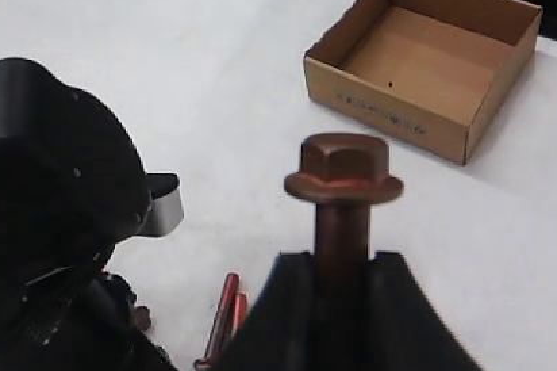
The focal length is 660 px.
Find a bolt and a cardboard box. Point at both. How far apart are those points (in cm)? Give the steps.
Bolt: pixel (345, 178), depth ≈ 10.7 cm
Cardboard box: pixel (422, 60), depth ≈ 59.5 cm
Gap across the image ≈ 8.7 cm
Depth gap = 59.5 - 10.7 = 48.8 cm
Straight-line distance = √(gap across the image² + depth gap²) = √(8.7² + 48.8²) = 49.6 cm
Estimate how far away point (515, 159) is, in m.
0.524
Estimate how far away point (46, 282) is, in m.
0.243
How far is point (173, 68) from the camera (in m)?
0.619
